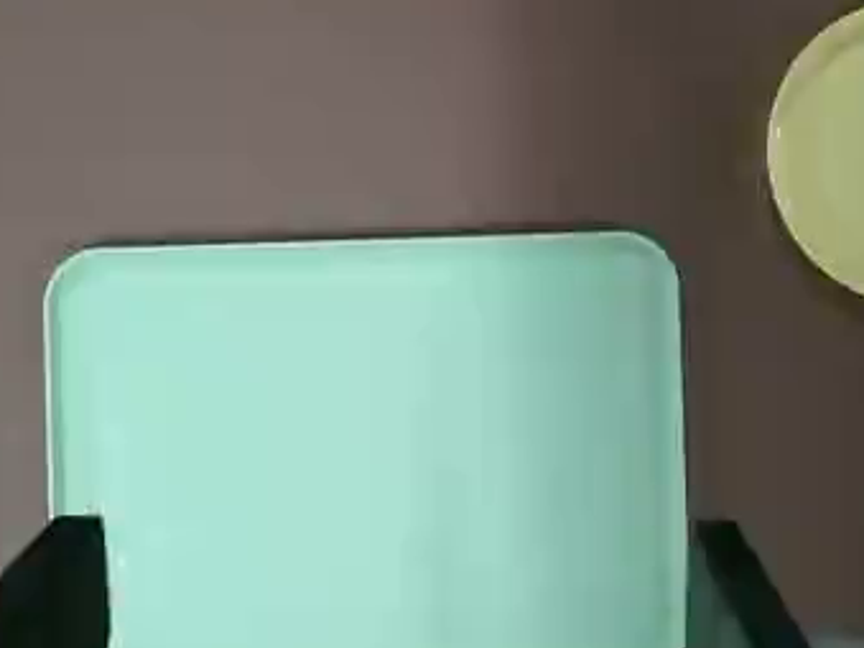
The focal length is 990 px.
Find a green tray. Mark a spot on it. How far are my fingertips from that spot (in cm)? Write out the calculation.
Where the fingertips would meet: pixel (403, 534), depth: about 15.6 cm
Green tray: pixel (375, 465), depth: about 59.9 cm
Ahead = object depth - fingertip depth = 59.9 - 15.6 = 44.3 cm
Right of the fingertips: about -4.0 cm
Down from the fingertips: about 10.2 cm
Distance = sqrt(ahead^2 + right^2 + down^2) = sqrt(44.3^2 + (-4.0)^2 + 10.2^2) = 45.6 cm
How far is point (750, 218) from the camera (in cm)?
60.9
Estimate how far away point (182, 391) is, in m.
0.598
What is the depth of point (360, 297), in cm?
60.2
